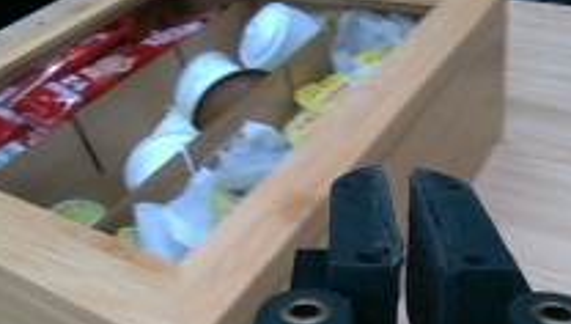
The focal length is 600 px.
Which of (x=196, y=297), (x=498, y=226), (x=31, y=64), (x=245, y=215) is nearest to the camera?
(x=196, y=297)

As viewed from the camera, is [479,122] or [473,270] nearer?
[473,270]

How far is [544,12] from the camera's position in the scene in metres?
0.430

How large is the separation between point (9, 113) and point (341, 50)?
0.530 ft

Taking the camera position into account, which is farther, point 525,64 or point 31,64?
point 525,64

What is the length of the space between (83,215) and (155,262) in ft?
0.311

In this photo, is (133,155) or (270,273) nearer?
(270,273)

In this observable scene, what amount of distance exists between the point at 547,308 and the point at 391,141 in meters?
0.146

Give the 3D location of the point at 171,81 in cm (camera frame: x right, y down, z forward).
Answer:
(-5.8, -4.2, 32.4)

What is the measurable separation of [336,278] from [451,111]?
0.194m

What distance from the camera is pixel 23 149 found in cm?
27.0

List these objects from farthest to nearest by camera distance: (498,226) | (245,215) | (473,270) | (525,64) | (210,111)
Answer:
(525,64)
(210,111)
(498,226)
(245,215)
(473,270)

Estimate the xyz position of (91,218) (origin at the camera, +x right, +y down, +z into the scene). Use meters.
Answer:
(-0.080, 0.024, 0.258)

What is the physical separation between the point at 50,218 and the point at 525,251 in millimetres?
194

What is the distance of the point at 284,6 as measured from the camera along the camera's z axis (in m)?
0.319

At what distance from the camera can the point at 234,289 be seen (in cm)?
16.0

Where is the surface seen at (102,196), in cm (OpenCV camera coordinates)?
(-8.8, 1.7, 30.3)

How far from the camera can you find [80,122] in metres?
0.287

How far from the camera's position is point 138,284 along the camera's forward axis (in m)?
0.169

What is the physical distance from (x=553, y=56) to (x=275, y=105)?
21.0 centimetres

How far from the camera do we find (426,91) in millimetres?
228

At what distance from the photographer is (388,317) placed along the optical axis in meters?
0.075

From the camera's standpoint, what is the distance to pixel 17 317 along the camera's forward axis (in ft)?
0.733
